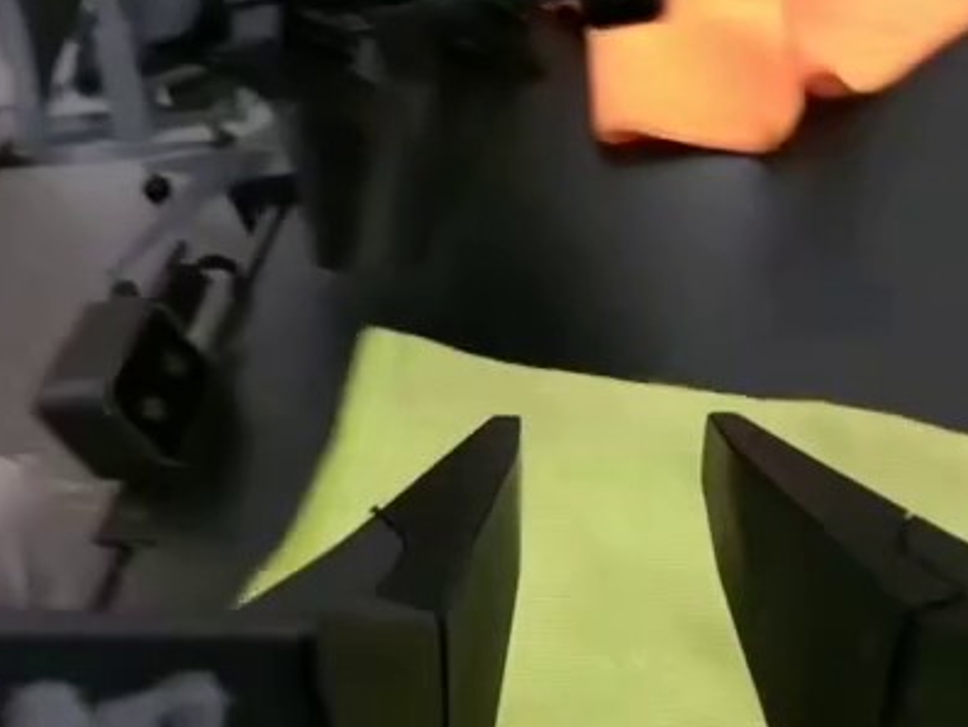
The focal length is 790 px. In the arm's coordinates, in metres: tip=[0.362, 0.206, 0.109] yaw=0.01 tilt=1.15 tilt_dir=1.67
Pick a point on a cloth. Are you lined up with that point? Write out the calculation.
Cloth: at (625, 674)
Spot straight below the gripper: (663, 717)
Gap right in the image ~ -0.009 m
Gap up in the image ~ 0.011 m
Image right, in the arm's axes = (cos(yaw), sin(yaw)) = (cos(0.01), sin(0.01)) = (1.000, 0.010)
Image up, in the arm's axes = (-sin(yaw), cos(yaw)) = (-0.010, 1.000)
Move = gap right * image right + gap up * image up = -0.009 * (1.000, 0.010) + 0.011 * (-0.010, 1.000) = (-0.009, 0.011) m
New position = tip + move = (0.362, 0.206) + (-0.009, 0.011) = (0.353, 0.217) m
Distance to move = sqrt((-0.009)**2 + 0.011**2) = 0.014 m
Lined up (within 0.02 m)? 0.014 < 0.02, so yes
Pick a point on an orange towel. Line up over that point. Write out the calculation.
Orange towel: at (815, 3)
Spot straight below the gripper: (663, 717)
Gap right in the image ~ 0.110 m
Gap up in the image ~ 0.316 m
Image right, in the arm's axes = (cos(yaw), sin(yaw)) = (cos(0.01), sin(0.01)) = (1.000, 0.010)
Image up, in the arm's axes = (-sin(yaw), cos(yaw)) = (-0.010, 1.000)
Move = gap right * image right + gap up * image up = 0.110 * (1.000, 0.010) + 0.316 * (-0.010, 1.000) = (0.107, 0.317) m
New position = tip + move = (0.362, 0.206) + (0.107, 0.317) = (0.469, 0.523) m
Distance to move = sqrt(0.107**2 + 0.317**2) = 0.335 m
Lined up to begin with (within 0.02 m)? 0.335 >= 0.02, so no
